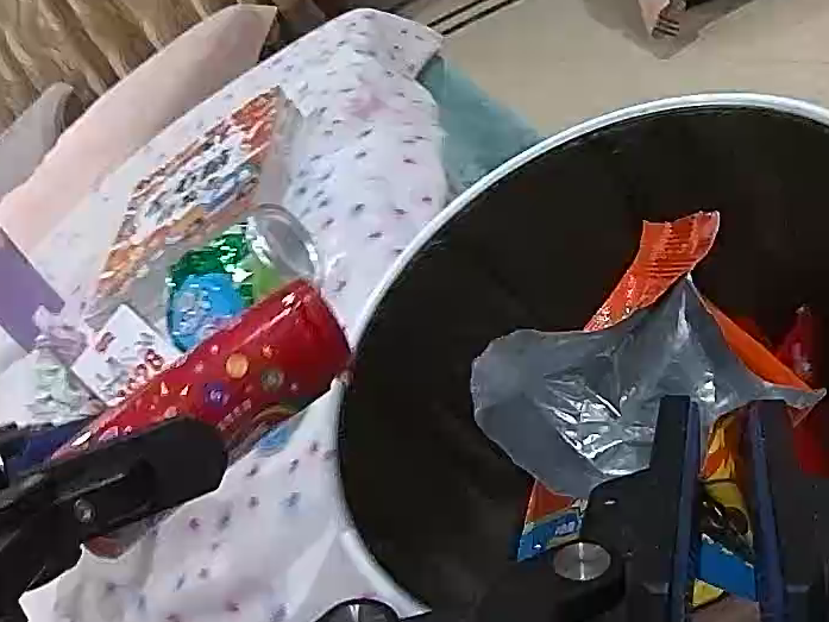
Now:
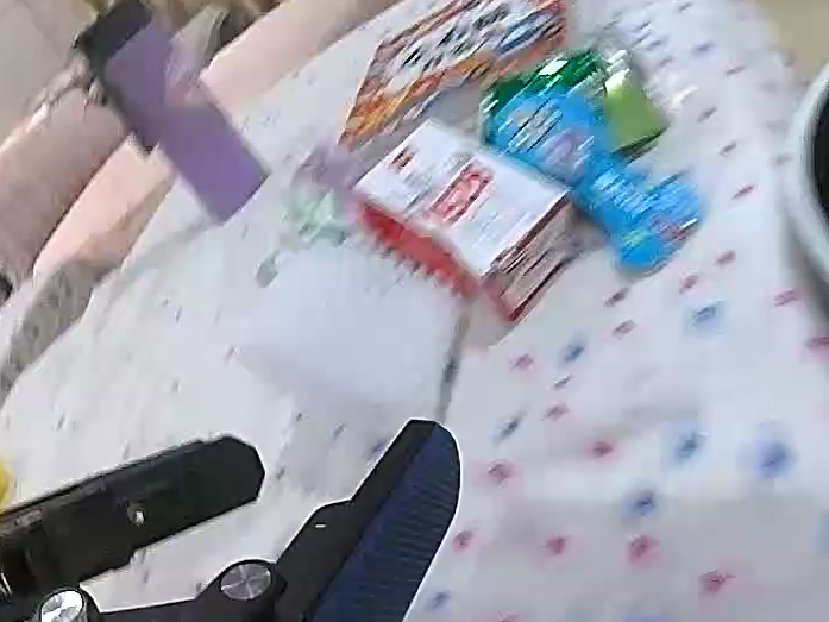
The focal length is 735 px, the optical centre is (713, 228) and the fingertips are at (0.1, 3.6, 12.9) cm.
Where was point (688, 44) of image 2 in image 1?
[348, 203]
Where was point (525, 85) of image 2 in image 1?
[203, 260]
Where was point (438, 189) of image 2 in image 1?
[129, 372]
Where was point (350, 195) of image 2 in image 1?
[73, 371]
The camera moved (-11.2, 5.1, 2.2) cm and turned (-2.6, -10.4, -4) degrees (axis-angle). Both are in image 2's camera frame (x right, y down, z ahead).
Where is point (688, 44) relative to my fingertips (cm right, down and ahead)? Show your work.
Match in image 1: (348, 203)
Lens distortion: too large to triangulate
Estimated depth ≈ 36.5 cm
Right of the camera ≈ -1.3 cm
Down from the camera ≈ -9.3 cm
From the fingertips = (right, down, depth) - fingertips = (-1.3, -9.3, 36.5) - (0.1, 3.6, 12.9) = (-1.4, -12.9, 23.6) cm
Between the fingers? no
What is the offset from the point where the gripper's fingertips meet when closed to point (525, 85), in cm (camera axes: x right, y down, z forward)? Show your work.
Match in image 1: (203, 260)
Lens distortion: too large to triangulate
Estimated depth ≈ 32.0 cm
Right of the camera ≈ -8.5 cm
Down from the camera ≈ -6.5 cm
From the fingertips = (right, down, depth) - fingertips = (-8.5, -6.5, 32.0) - (0.1, 3.6, 12.9) = (-8.6, -10.1, 19.1) cm
Between the fingers? no
